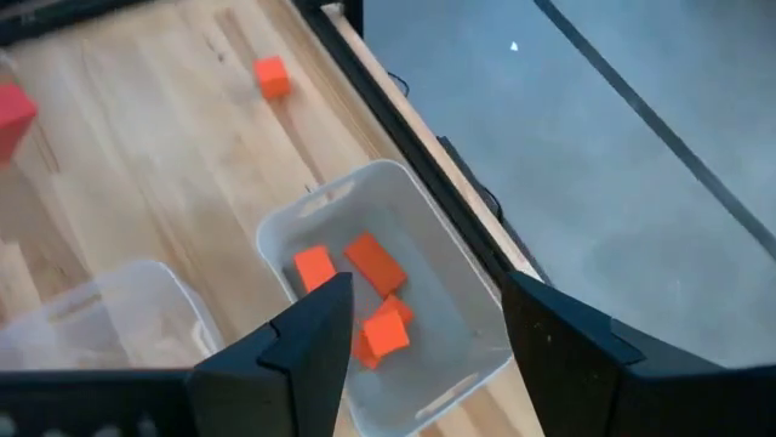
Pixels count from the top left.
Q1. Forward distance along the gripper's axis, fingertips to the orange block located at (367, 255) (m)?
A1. Roughly 0.244 m

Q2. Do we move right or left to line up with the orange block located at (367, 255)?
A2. Left

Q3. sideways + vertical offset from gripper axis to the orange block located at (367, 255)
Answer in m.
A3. Left: 0.037 m, down: 0.109 m

